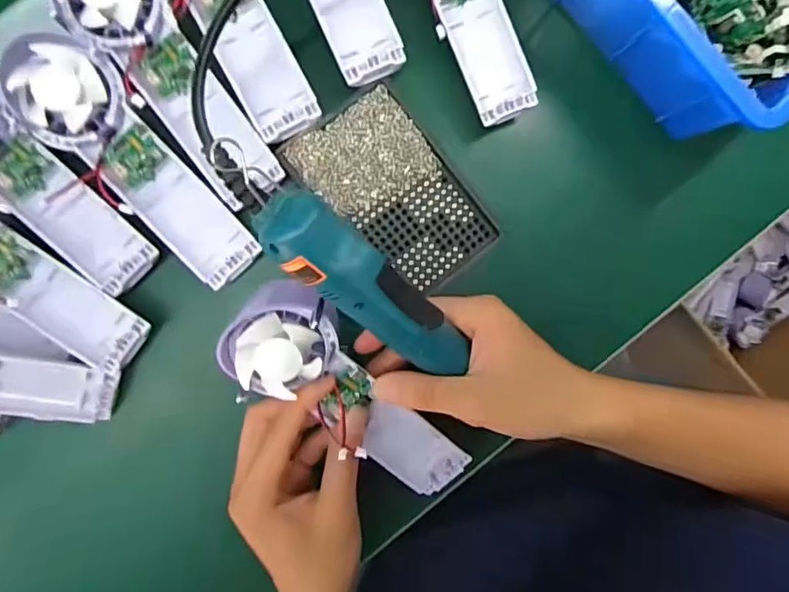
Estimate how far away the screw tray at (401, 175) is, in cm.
35.7
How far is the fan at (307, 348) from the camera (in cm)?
32.6
